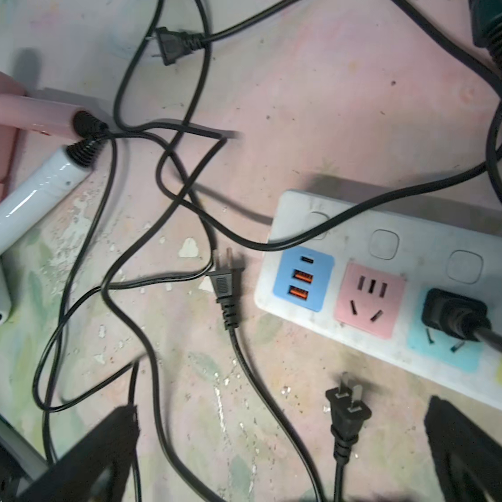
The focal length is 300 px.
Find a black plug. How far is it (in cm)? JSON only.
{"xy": [348, 409], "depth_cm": 18.4}
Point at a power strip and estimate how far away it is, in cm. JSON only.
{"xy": [348, 285], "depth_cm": 18.0}
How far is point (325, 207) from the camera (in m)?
0.189
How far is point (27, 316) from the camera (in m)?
0.343
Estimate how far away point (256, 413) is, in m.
0.227
